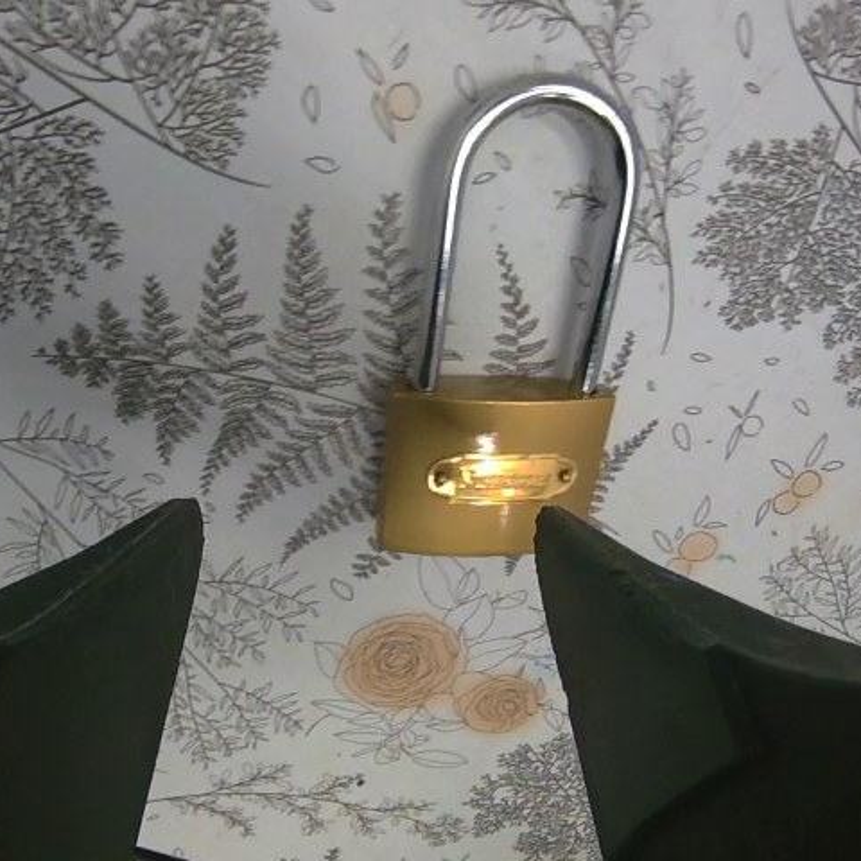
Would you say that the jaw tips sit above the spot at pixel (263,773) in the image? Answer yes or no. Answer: yes
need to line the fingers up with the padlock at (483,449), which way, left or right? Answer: right
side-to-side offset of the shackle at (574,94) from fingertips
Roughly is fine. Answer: 4cm right
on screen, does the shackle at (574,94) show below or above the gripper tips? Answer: above
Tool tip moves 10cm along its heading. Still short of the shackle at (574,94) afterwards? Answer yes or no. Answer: no
